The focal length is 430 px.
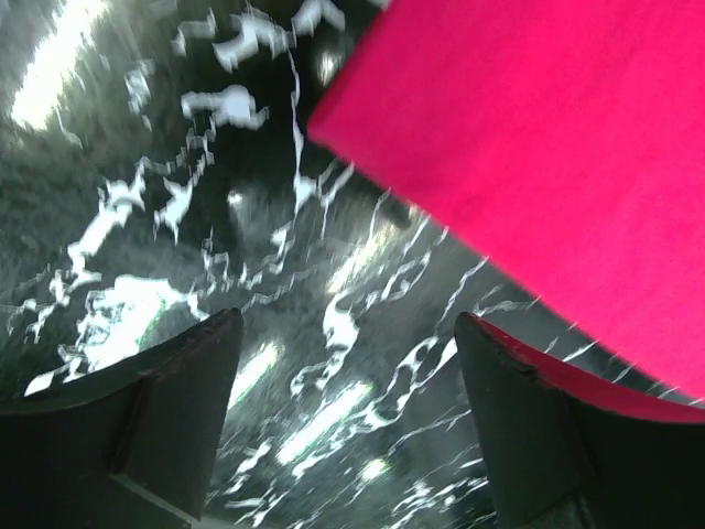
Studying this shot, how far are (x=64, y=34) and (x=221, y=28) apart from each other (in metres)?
0.039

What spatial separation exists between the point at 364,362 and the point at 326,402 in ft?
0.112

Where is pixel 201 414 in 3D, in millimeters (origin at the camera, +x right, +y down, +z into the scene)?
(-39, 38, 110)

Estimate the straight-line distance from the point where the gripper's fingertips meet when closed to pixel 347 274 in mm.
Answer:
29

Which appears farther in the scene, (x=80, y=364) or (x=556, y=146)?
(x=80, y=364)

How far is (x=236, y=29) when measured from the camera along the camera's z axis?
0.113 metres

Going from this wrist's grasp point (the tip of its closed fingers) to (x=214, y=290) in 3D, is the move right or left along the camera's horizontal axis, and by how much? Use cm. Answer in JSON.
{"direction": "left", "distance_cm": 5.2}

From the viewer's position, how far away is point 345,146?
136mm

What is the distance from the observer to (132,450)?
0.249 feet

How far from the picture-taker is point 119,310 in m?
0.162

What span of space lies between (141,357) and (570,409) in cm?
9.0

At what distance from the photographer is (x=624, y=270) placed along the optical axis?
0.661 feet

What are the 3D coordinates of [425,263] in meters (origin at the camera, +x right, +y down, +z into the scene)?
(0.029, -0.002, 0.178)

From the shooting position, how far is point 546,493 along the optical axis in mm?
82

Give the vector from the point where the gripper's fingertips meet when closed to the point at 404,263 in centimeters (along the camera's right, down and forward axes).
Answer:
(2.2, -2.1, 2.6)

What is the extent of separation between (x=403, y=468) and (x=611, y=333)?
6.05 inches

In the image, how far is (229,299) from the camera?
0.169 m

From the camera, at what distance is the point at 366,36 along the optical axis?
121 millimetres

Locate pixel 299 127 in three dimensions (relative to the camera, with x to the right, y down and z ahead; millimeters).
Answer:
(-17, -44, 133)

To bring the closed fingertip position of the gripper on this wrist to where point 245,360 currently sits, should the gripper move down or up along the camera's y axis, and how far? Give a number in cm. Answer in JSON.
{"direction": "down", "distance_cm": 2.2}

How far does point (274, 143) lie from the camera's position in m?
0.135

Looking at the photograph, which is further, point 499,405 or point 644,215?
point 644,215

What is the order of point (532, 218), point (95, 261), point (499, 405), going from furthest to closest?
point (532, 218), point (95, 261), point (499, 405)

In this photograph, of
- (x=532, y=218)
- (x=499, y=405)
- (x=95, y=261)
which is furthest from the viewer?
(x=532, y=218)

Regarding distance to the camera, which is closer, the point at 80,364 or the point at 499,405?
the point at 499,405

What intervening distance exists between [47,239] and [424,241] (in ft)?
0.433
